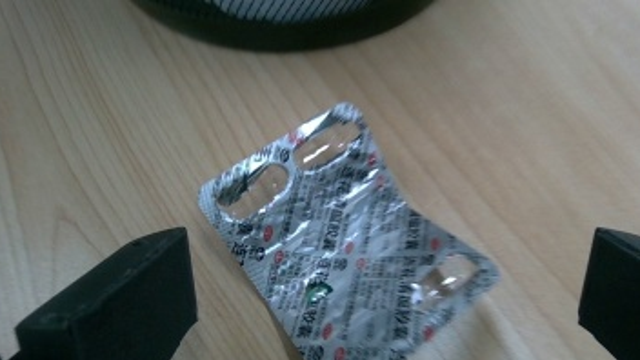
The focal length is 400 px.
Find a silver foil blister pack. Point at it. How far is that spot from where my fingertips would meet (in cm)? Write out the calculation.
Where the fingertips would meet: at (381, 248), depth ≈ 11.2 cm
Silver foil blister pack: at (366, 277), depth ≈ 12.1 cm
Ahead = object depth − fingertip depth = 12.1 − 11.2 = 0.9 cm
Right of the fingertips ≈ -0.4 cm
Down from the fingertips ≈ 1.0 cm
Total distance = √(ahead² + right² + down²) = √(0.9² + (-0.4)² + 1.0²) = 1.4 cm
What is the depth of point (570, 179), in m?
0.150
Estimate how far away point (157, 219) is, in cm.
13.9
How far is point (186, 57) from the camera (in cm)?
16.8
